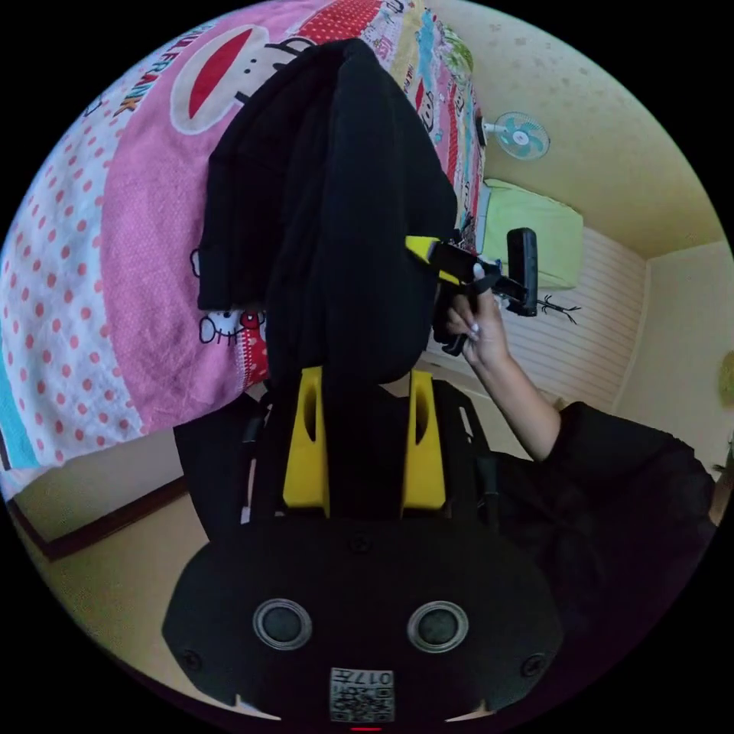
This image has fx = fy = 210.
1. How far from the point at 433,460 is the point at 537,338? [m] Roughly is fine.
2.32 m.
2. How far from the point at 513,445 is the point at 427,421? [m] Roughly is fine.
1.31 m.
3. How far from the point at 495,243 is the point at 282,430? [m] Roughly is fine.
2.03 m.
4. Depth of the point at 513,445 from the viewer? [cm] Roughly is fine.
104 cm.
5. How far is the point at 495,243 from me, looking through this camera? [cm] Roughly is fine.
140 cm.
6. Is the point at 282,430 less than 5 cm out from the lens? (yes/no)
No.
